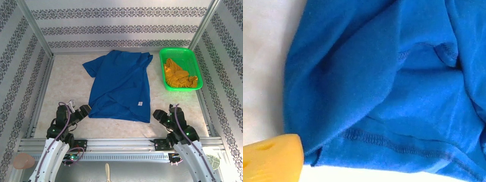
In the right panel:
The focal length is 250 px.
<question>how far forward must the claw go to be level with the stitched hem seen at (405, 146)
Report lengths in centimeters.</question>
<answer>9.4 centimeters along the approach axis.</answer>
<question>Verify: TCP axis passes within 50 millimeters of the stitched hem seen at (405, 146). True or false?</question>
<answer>false</answer>
